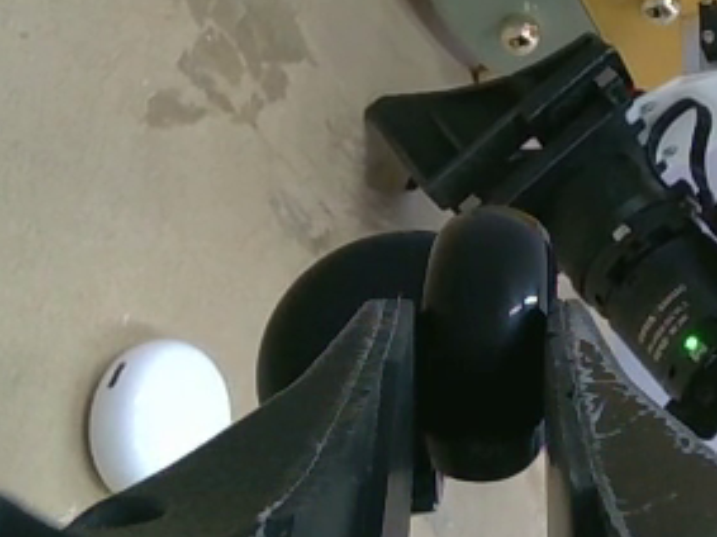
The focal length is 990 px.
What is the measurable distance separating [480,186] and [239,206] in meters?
0.104

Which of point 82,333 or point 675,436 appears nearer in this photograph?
point 675,436

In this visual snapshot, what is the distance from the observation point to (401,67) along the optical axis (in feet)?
1.713

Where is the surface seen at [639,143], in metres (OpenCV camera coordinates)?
(0.120, -0.053, 0.407)

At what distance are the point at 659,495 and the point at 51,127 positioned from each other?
261 mm

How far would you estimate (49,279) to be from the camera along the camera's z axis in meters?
0.300

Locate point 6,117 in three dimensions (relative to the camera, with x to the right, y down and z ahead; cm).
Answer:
(-9.7, -4.3, 29.1)

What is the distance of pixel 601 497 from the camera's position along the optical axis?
7.8 centimetres

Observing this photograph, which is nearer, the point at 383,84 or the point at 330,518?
the point at 330,518

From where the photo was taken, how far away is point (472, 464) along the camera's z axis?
5.71 inches

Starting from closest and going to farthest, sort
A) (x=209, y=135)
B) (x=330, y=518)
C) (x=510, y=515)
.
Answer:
(x=330, y=518), (x=209, y=135), (x=510, y=515)

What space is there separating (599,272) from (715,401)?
0.068m

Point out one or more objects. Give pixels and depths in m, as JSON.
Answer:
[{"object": "glossy black round plastic disc", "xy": [487, 302], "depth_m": 0.142}]

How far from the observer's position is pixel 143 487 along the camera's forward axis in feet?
0.285

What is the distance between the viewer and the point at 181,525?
0.075m

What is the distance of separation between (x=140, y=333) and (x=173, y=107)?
80 mm

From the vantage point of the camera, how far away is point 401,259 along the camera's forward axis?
17.0cm

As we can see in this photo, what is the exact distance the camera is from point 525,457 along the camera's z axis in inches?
5.70
